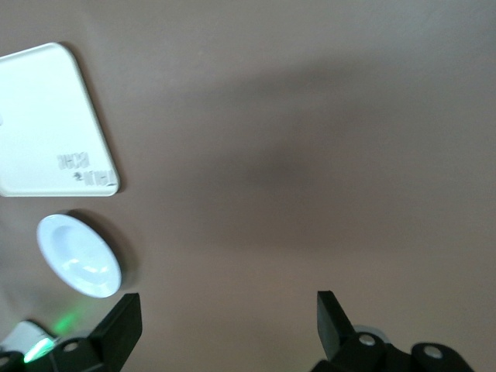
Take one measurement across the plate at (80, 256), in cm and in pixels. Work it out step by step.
Real size ≈ 21.9 cm
Opposite edges: (42, 220), (115, 292)
Size in pixels = √((115 - 42)² + (292 - 220)²) = 103 px
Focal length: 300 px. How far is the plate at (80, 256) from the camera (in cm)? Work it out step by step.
Depth = focal length × real size / size in pixels = 300 × 21.9 / 103 = 63.8 cm
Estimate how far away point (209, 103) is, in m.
0.43
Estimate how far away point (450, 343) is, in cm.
44.9
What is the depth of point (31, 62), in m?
0.50
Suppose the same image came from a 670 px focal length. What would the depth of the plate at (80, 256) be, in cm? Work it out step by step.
Depth = focal length × real size / size in pixels = 670 × 21.9 / 103 = 142.5 cm
